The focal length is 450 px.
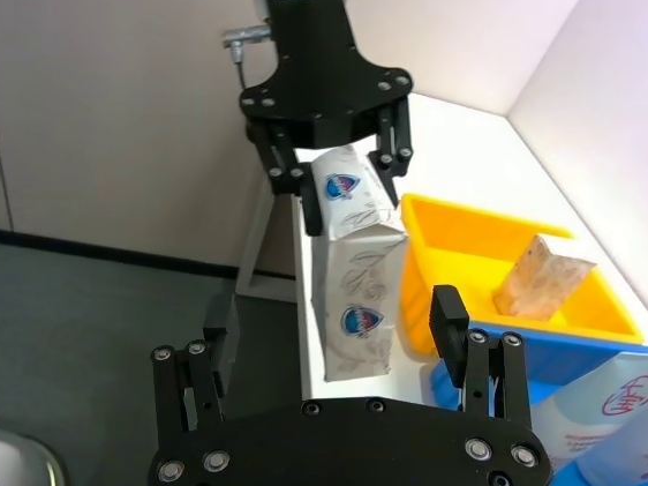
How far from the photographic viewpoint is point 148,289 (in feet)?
3.939

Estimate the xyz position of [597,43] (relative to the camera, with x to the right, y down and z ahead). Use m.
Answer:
(0.493, -0.359, 0.820)

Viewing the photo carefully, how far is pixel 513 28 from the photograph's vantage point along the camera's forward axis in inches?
36.99

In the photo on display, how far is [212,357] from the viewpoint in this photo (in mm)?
153

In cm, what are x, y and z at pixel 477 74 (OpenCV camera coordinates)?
(33.9, -37.2, 100.6)

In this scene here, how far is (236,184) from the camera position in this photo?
1.115 metres

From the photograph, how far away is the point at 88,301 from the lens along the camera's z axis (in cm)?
113.2

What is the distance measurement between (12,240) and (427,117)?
3.647 feet

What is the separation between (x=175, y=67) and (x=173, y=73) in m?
0.013

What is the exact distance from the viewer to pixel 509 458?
10.6cm

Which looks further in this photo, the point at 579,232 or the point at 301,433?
the point at 579,232

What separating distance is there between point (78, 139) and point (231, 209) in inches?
14.93

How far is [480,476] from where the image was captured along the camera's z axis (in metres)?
0.102

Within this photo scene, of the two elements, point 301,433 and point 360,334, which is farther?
point 360,334

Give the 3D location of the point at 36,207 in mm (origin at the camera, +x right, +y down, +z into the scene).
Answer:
(-733, -91, 1141)

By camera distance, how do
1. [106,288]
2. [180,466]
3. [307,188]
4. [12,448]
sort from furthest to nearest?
1. [106,288]
2. [12,448]
3. [307,188]
4. [180,466]

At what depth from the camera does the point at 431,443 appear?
0.110m

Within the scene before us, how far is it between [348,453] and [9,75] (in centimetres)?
109.8

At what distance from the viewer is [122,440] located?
2.981 ft

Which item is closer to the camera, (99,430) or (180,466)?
(180,466)

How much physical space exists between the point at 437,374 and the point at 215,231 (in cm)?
88.8

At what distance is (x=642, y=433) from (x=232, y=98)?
884 millimetres

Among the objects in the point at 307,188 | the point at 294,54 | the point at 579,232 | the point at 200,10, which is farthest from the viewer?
the point at 200,10
